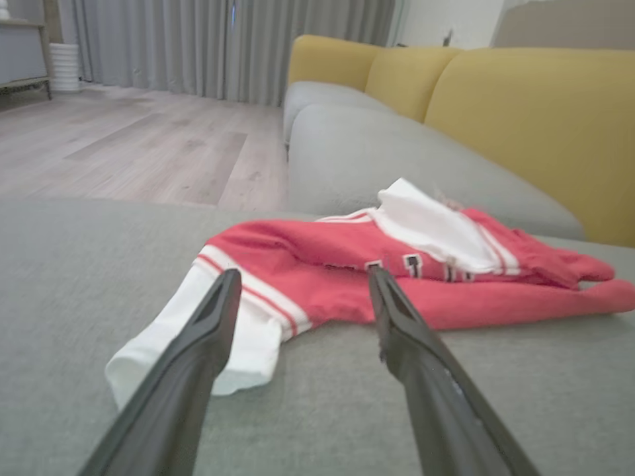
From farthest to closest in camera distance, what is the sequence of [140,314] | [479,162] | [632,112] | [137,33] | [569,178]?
[137,33] → [479,162] → [569,178] → [632,112] → [140,314]

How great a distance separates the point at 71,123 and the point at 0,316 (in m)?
2.175

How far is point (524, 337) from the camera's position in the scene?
0.232 m

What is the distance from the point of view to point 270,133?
2335 millimetres

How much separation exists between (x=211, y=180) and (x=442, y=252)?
130.4cm

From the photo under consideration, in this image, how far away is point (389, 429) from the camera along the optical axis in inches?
6.25

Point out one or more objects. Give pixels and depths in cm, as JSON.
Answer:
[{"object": "garment", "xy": [408, 271], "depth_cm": 25.4}]

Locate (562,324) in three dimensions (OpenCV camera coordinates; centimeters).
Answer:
(19.1, 6.8, 25.3)

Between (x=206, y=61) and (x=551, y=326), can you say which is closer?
(x=551, y=326)

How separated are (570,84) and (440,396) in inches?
40.55

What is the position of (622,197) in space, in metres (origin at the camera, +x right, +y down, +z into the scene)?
(0.601, -0.081, 0.644)

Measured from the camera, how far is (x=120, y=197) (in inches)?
44.33

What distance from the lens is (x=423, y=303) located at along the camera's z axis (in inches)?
8.74

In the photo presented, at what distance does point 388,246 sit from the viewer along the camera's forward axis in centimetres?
25.8

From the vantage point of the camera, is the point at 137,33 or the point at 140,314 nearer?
the point at 140,314

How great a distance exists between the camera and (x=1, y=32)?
1719mm

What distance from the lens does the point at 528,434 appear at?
0.167 m

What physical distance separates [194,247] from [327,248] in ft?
0.388
